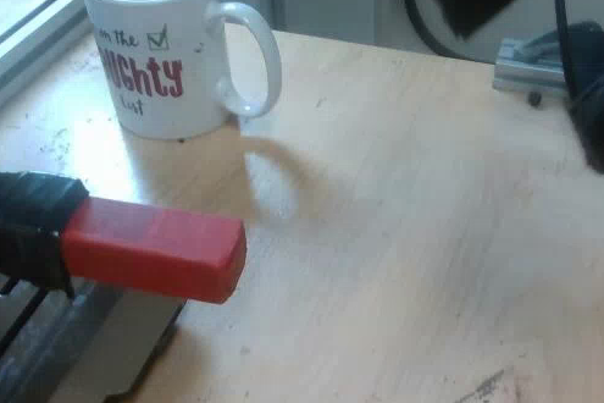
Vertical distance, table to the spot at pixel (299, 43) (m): 0.000
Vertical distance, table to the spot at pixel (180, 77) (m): 0.046
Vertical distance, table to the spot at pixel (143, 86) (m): 0.040
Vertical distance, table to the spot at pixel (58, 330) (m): 0.055
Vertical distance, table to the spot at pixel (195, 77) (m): 0.043
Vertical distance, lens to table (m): 0.287
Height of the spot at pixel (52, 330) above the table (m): 0.055
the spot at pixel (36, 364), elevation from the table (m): 0.055
